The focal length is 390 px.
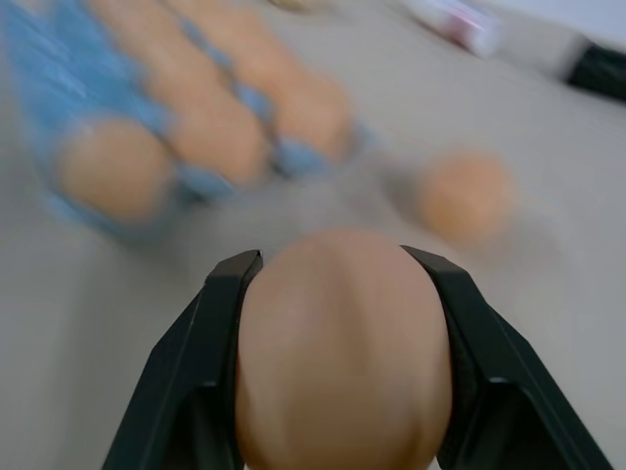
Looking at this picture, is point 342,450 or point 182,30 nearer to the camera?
point 342,450

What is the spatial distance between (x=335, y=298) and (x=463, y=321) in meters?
0.021

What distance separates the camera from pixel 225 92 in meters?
0.190

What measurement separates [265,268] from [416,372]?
1.24 inches

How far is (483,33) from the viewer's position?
1.313ft

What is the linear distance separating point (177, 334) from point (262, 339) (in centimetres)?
1.4

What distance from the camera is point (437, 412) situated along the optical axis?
0.058m

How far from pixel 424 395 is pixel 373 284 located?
1.8 centimetres

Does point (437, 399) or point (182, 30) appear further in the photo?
point (182, 30)

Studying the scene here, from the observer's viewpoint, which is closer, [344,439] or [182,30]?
[344,439]

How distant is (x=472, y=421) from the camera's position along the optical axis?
57 mm

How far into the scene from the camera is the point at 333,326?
59 mm

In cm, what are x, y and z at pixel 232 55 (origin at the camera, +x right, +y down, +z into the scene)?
(-4.3, -10.2, 22.0)

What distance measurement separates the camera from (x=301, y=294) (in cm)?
6.3

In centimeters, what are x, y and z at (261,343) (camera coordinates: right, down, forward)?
(-0.7, 1.7, 6.0)

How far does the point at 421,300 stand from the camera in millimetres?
65

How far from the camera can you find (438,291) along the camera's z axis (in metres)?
0.070

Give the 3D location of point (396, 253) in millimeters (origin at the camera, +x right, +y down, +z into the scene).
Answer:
(17, 4, 71)

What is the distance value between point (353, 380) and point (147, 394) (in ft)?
0.097

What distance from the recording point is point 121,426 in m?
0.051

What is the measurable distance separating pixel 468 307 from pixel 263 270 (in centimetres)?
3.7
